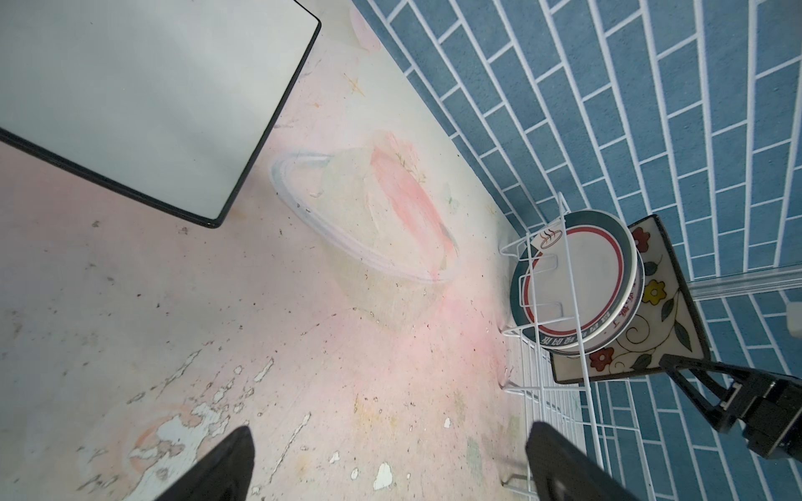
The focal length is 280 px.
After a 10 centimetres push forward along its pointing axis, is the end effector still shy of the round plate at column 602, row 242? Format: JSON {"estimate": true}
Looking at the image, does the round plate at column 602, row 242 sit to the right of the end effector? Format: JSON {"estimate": true}
